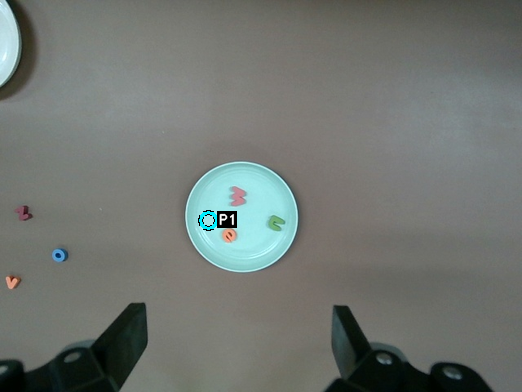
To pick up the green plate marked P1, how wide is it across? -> 20.0 centimeters
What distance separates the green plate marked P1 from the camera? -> 57.6 centimeters
